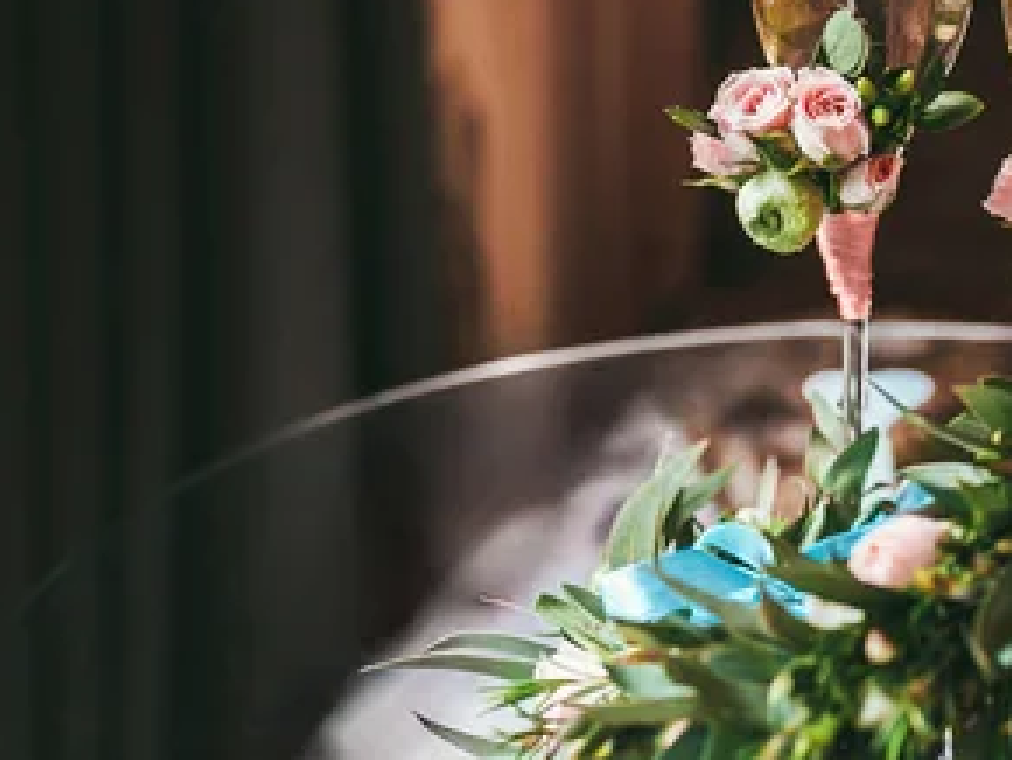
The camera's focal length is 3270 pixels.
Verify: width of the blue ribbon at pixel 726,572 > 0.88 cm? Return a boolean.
true

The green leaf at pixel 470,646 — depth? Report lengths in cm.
86.4

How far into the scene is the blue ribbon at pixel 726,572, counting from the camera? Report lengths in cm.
83.4

